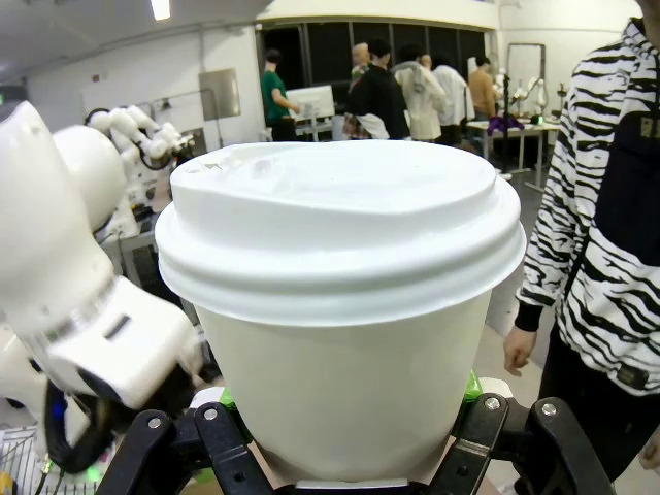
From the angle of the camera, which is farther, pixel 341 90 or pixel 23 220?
pixel 341 90

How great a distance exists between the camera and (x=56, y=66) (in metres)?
4.238

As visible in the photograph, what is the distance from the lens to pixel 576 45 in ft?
14.556

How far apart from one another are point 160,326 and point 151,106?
603.4 centimetres

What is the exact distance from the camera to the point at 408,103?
10.209 feet

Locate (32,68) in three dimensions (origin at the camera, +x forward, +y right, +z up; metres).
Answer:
(3.951, -4.658, 2.921)

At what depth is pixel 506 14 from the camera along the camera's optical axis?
5689mm

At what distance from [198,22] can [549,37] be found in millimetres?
5845

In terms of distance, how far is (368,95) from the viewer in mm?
2752

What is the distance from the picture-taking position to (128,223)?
194.7 cm

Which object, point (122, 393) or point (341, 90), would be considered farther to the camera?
point (341, 90)

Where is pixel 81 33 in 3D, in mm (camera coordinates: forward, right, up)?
(3367, -3132, 2798)

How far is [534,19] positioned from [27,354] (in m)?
7.661

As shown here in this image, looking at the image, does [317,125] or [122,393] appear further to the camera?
[317,125]

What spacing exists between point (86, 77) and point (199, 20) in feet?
6.648

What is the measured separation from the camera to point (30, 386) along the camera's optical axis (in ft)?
1.812

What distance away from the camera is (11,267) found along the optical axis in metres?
0.155
